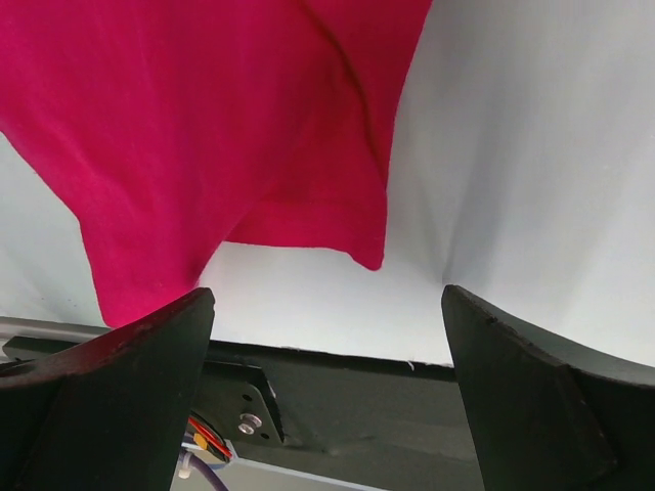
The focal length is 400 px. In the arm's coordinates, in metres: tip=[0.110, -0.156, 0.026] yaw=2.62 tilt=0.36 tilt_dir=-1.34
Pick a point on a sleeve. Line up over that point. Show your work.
Sleeve: pixel (206, 123)
Spot straight below the gripper: (338, 264)
Error right in the image ≈ -0.044 m
Error up in the image ≈ 0.059 m
Image right, in the arm's axes = (cos(yaw), sin(yaw)) = (cos(2.62), sin(2.62)) = (-0.867, 0.498)
Image up, in the arm's axes = (-sin(yaw), cos(yaw)) = (-0.498, -0.867)
Move = error right × image right + error up × image up = -0.044 × (-0.867, 0.498) + 0.059 × (-0.498, -0.867) = (0.009, -0.073) m
Goal = tip + move = (0.110, -0.156) + (0.009, -0.073) = (0.119, -0.229) m
Length of the move = √(0.009² + (-0.073)²) = 0.074 m
Lined up before moving (within 0.02 m)? 0.074 ≥ 0.02, so no
